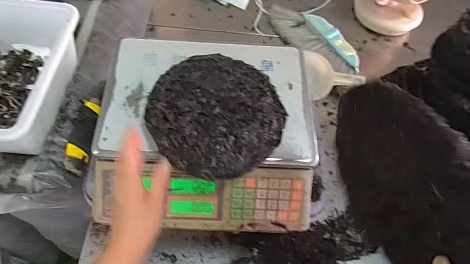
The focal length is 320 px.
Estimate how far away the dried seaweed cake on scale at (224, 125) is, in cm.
46.6
